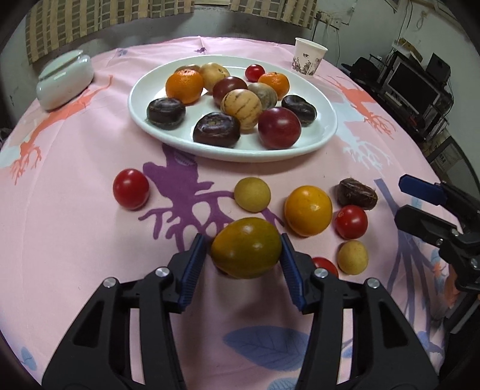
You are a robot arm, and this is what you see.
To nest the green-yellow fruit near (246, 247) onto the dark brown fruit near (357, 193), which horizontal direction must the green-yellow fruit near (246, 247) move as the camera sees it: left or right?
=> right
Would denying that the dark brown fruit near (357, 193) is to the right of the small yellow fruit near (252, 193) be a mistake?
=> yes
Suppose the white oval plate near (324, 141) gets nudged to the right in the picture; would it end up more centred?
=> no
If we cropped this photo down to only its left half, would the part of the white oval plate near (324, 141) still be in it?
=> no
